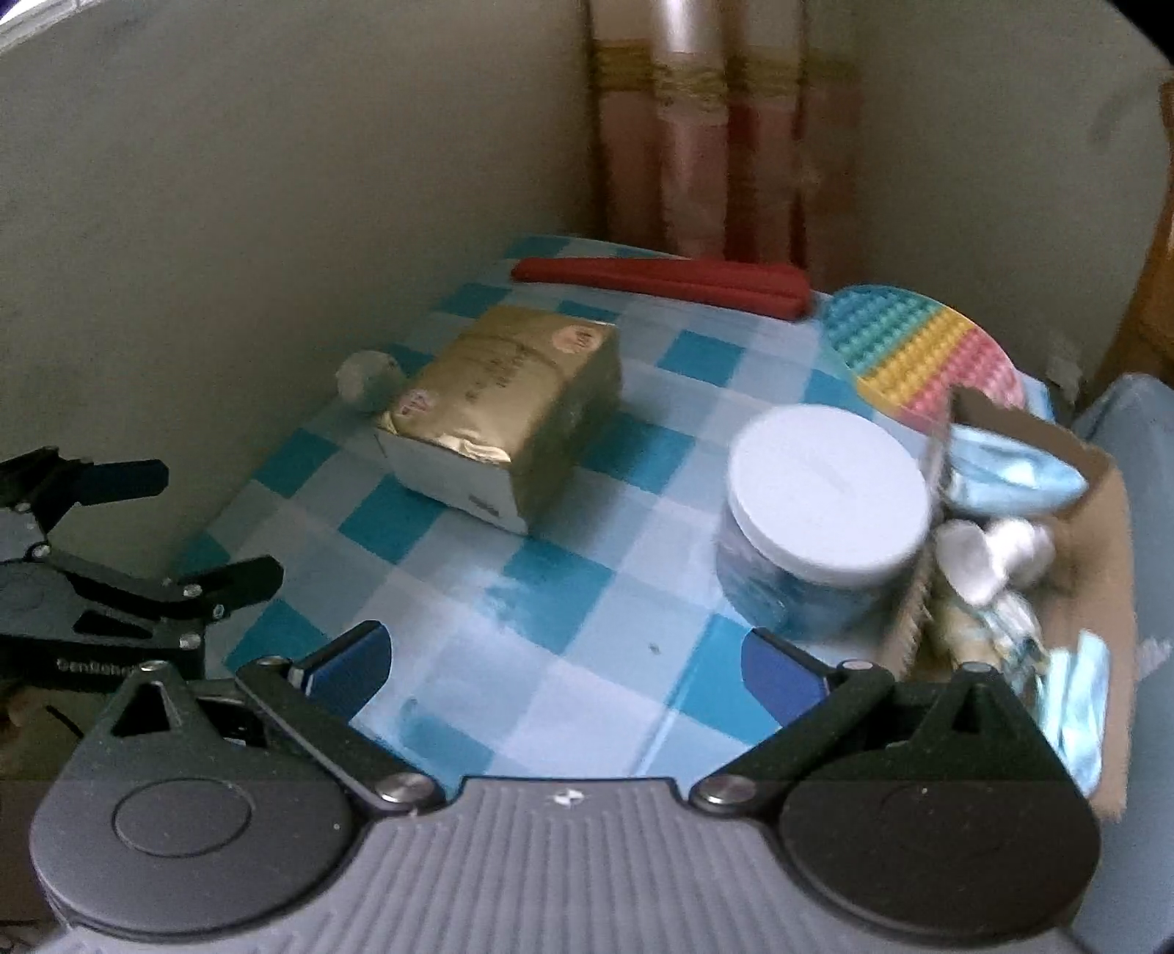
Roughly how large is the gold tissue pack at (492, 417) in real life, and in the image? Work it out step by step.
Actual size ≈ 13.7 cm
Endpoints: (437, 499), (563, 315)
Size in pixels = √((563 - 437)² + (499 - 315)²) = 223 px
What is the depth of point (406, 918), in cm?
3.9
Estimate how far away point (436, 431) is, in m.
0.277
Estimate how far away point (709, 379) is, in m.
0.377
